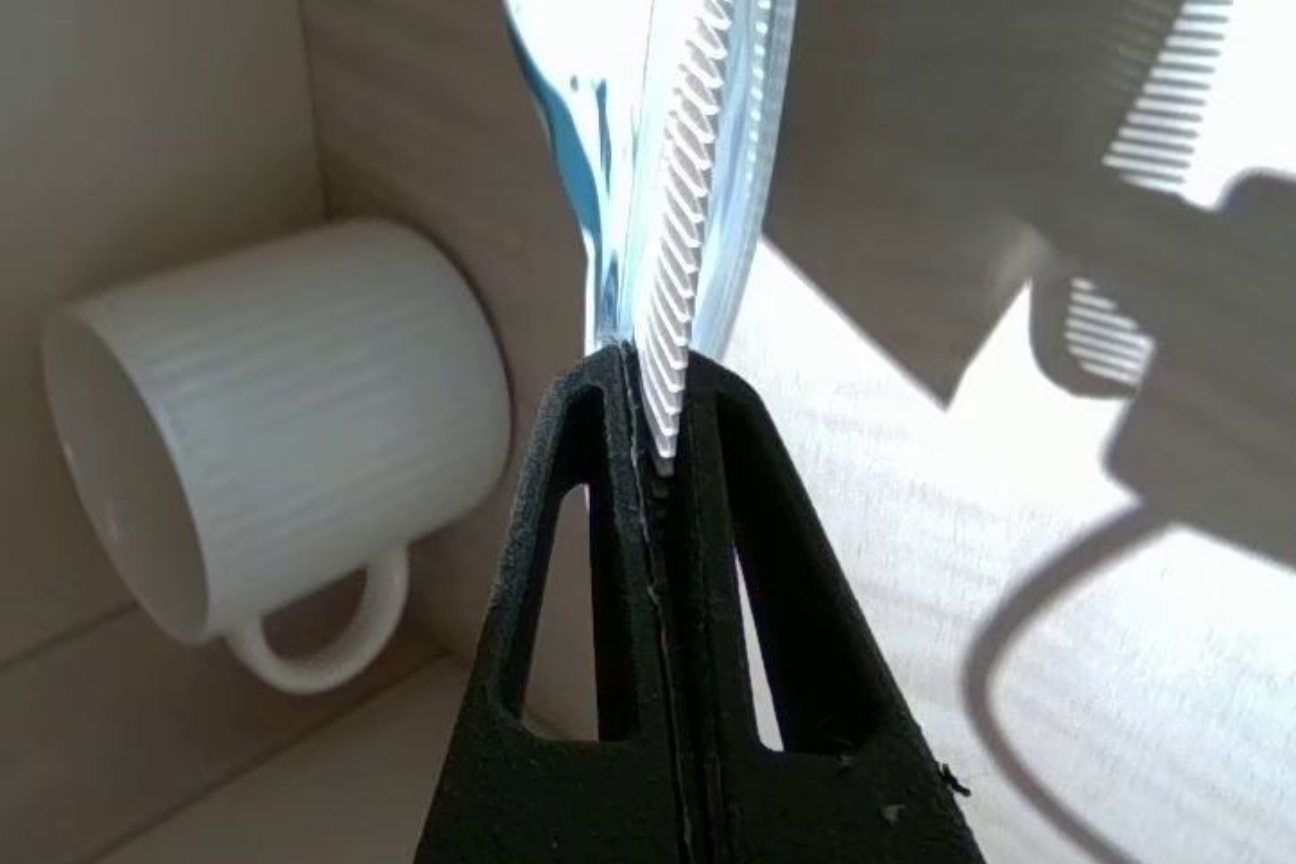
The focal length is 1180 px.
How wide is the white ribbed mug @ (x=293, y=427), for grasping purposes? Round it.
A grasp on the white ribbed mug @ (x=293, y=427) requires a jaw opening of about 12 cm.
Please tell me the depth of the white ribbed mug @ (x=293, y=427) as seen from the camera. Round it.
The white ribbed mug @ (x=293, y=427) sits 28 cm from the camera.
